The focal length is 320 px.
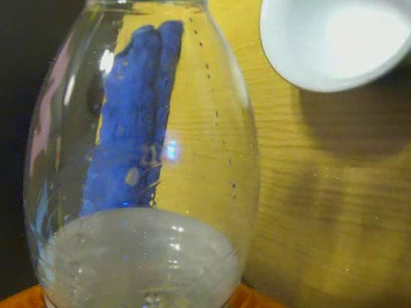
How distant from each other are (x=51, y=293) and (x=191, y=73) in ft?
0.27

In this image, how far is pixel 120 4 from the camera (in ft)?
0.22

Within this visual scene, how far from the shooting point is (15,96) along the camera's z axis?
322mm

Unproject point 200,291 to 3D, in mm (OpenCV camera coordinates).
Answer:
(1, 44, 82)

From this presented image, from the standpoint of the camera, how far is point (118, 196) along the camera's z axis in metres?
0.07

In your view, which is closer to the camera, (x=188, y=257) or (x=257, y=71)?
(x=188, y=257)

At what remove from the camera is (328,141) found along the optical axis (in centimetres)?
18.2

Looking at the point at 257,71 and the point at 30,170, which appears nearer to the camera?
the point at 30,170

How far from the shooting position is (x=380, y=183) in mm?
148

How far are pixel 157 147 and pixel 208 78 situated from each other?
0.075 feet

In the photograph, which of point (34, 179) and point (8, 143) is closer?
point (34, 179)

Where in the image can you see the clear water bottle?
(139,168)

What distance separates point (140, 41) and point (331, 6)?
173 mm

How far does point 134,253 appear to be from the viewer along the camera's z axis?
0.07 meters

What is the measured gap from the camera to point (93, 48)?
67 mm

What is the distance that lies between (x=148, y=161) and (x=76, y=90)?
1.00 inches

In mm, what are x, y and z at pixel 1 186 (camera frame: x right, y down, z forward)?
(-246, 50, 326)

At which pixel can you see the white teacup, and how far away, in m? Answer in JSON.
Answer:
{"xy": [346, 7], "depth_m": 0.171}

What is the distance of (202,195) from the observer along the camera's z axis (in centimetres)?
7.8
